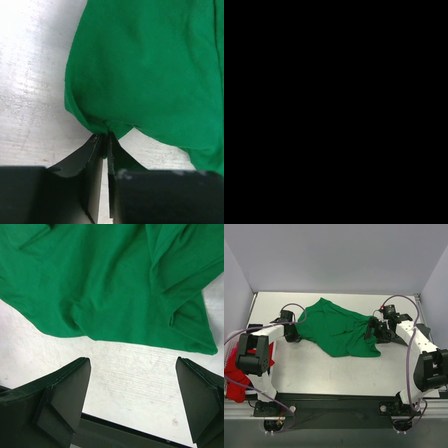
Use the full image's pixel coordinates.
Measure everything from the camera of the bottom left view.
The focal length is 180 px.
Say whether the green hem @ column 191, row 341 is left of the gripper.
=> no
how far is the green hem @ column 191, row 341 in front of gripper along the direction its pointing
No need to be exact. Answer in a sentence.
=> In the pointing direction, the distance still to close between the jaws and the green hem @ column 191, row 341 is 2 inches.
